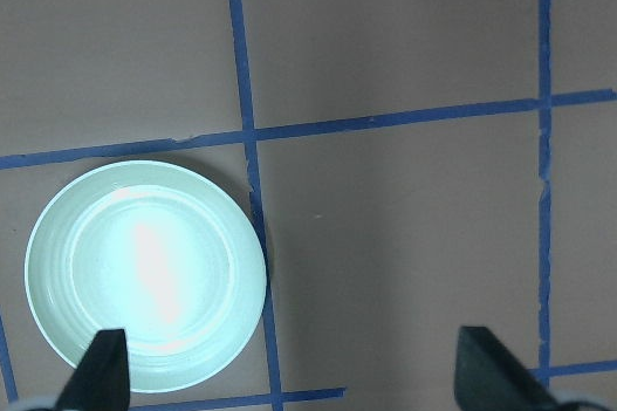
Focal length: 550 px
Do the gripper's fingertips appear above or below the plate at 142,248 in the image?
The gripper's fingertips appear below the plate at 142,248 in the image.
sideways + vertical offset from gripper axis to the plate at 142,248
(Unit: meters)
It's 0.110 m left and 0.057 m down.
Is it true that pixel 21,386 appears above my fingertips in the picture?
No.
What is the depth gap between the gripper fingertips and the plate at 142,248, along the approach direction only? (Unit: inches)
11.6 in ahead.
